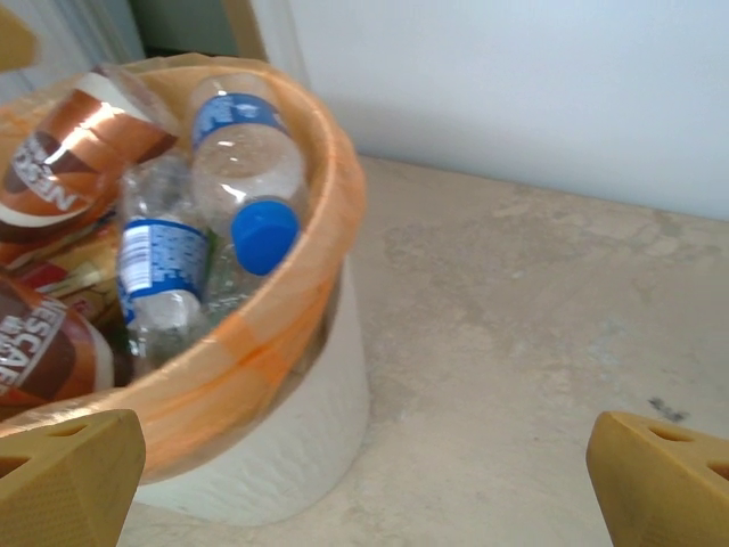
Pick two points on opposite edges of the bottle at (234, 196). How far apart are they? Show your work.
Real size ≈ 5.9 cm
Opposite edges: (194, 200), (307, 190)
Apparent size = √((307 − 194)² + (200 − 190)²) = 113 px
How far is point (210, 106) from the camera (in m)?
0.245
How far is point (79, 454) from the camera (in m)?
0.075
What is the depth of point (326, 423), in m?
0.312
